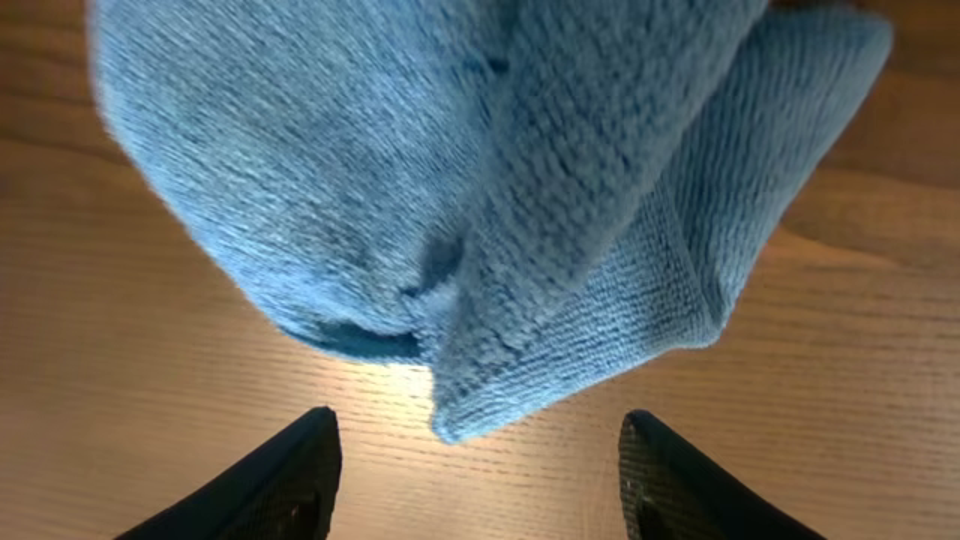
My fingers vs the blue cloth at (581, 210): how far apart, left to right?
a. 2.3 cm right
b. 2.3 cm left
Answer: a
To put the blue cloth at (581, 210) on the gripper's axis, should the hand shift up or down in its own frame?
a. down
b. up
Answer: b
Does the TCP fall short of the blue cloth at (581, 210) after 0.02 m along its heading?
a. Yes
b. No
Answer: a
